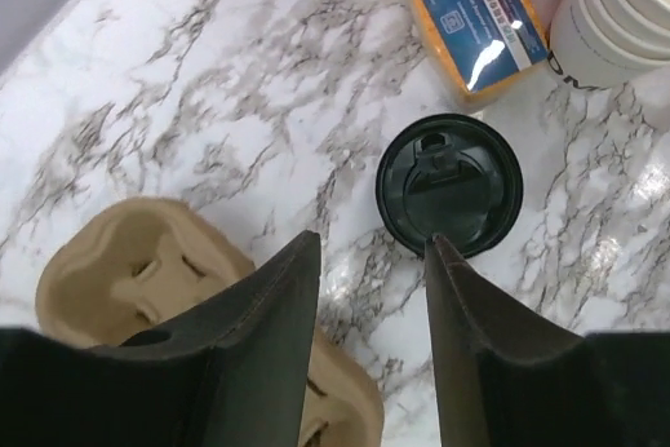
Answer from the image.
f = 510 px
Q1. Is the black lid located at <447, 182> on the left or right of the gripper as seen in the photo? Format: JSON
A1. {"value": "right"}

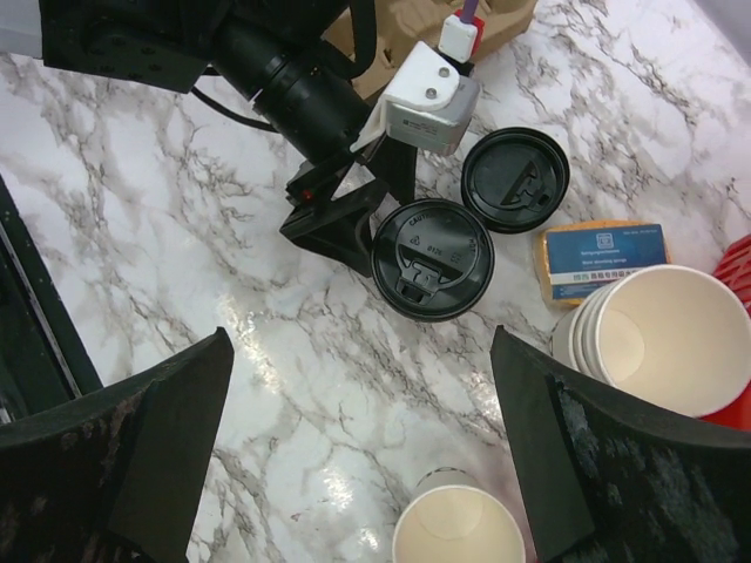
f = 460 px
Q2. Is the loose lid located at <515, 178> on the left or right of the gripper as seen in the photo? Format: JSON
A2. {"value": "right"}

